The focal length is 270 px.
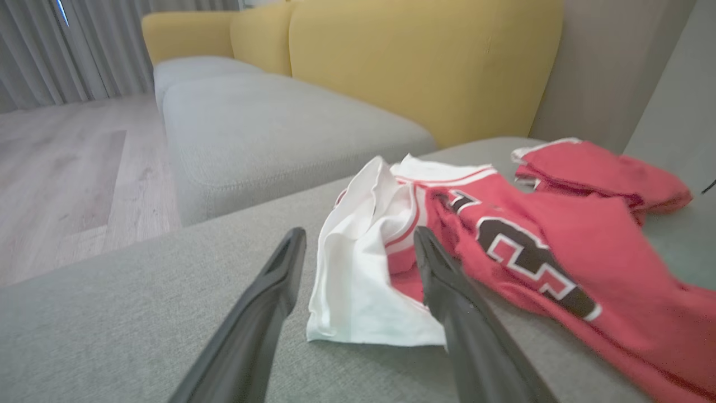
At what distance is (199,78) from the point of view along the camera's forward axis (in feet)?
3.974

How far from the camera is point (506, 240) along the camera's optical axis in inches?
6.77

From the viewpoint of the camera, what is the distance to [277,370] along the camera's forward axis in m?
0.147

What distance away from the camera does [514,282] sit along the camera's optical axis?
0.176 metres

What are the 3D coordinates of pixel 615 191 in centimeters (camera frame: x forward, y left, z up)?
(25.7, -25.2, 2.1)

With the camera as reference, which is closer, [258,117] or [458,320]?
[458,320]

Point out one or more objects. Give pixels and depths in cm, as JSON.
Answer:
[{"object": "garment", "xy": [531, 247], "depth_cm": 16.4}]

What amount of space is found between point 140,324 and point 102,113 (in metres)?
2.764

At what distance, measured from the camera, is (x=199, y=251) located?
0.240m

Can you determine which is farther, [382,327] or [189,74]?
[189,74]

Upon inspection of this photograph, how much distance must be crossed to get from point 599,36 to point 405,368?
0.875m

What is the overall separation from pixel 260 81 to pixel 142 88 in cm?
253.0

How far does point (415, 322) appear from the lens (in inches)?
5.18

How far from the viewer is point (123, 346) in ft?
0.523

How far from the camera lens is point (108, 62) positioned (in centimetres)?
242.7

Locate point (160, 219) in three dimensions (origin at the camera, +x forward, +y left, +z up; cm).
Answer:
(91.3, 66.9, -1.9)

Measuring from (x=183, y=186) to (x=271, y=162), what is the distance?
0.519 feet

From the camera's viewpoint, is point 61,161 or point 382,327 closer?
point 382,327
